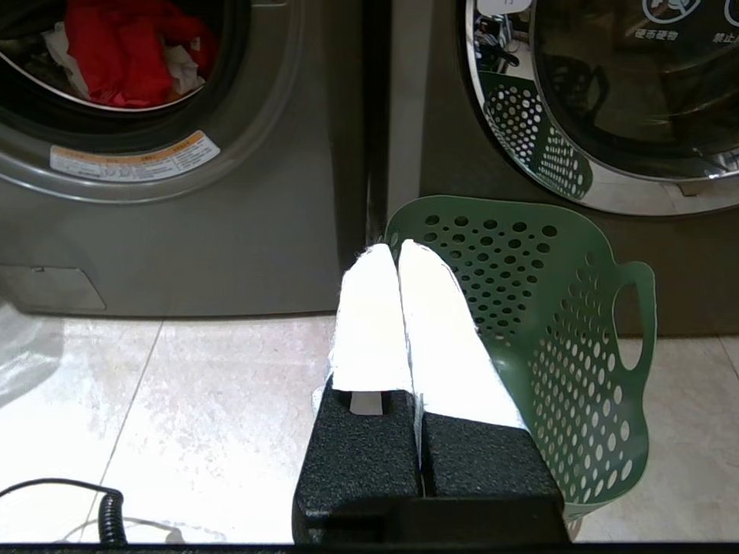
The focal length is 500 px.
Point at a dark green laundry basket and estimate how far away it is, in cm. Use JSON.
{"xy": [526, 252], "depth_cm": 70.6}
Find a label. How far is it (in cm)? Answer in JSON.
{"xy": [159, 164], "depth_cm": 69.6}
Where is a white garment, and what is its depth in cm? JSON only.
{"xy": [57, 43], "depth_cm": 79.7}
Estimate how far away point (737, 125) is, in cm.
57.6
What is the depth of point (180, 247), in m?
0.78
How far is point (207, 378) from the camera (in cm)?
85.2
